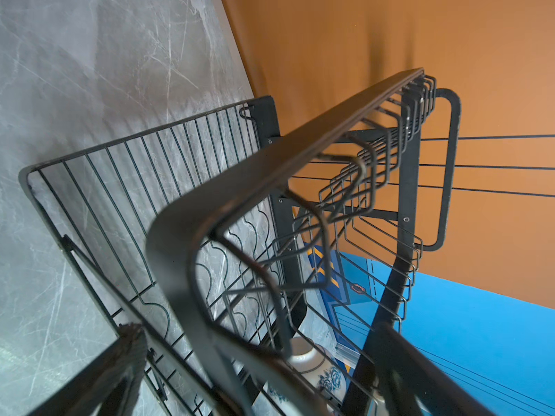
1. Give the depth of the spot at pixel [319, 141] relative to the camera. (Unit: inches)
about 3.0 in
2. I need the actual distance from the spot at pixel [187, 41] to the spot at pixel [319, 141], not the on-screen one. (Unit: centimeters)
about 30.3 cm
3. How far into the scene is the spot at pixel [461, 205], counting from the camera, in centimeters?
about 35.9 cm
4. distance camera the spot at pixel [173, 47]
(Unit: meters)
about 0.273 m
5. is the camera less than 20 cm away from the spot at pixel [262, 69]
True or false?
false
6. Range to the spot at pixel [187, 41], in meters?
about 0.286 m
